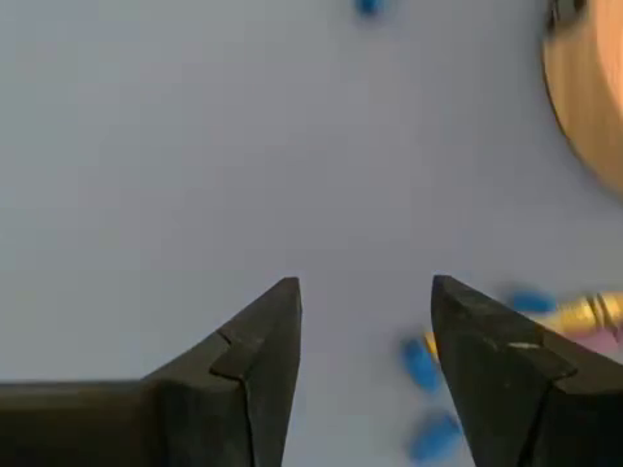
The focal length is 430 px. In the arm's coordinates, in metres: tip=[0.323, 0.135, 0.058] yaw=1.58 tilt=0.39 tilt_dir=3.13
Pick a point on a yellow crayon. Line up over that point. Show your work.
Yellow crayon: pixel (596, 311)
Where the gripper would land: (351, 283)
Offset right in the picture ≈ 0.101 m
Offset up in the picture ≈ -0.012 m
Picture right, in the arm's axes = (cos(yaw), sin(yaw)) = (cos(1.58), sin(1.58)) = (-0.009, 1.000)
Picture up, in the arm's axes = (-sin(yaw), cos(yaw)) = (-1.000, -0.009)
Move = offset right × picture right + offset up × picture up = 0.101 × (-0.009, 1.000) + (-0.012) × (-1.000, -0.009) = (0.011, 0.101) m
Target = tip + move = (0.323, 0.135) + (0.011, 0.101) = (0.334, 0.236) m
Distance to move = √(0.011² + 0.101²) = 0.102 m
Lined up already (within 0.02 m)? 0.102 ≥ 0.02, so no
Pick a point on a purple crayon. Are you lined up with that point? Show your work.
Purple crayon: pixel (622, 337)
Where the gripper would land: (351, 283)
Offset right in the picture ≈ 0.113 m
Offset up in the picture ≈ -0.023 m
Picture right, in the arm's axes = (cos(yaw), sin(yaw)) = (cos(1.58), sin(1.58)) = (-0.009, 1.000)
Picture up, in the arm's axes = (-sin(yaw), cos(yaw)) = (-1.000, -0.009)
Move = offset right × picture right + offset up × picture up = 0.113 × (-0.009, 1.000) + (-0.023) × (-1.000, -0.009) = (0.022, 0.113) m
Target = tip + move = (0.323, 0.135) + (0.022, 0.113) = (0.345, 0.248) m
Distance to move = √(0.022² + 0.113²) = 0.115 m
Lined up (within 0.02 m)? 0.115 ≥ 0.02, so no
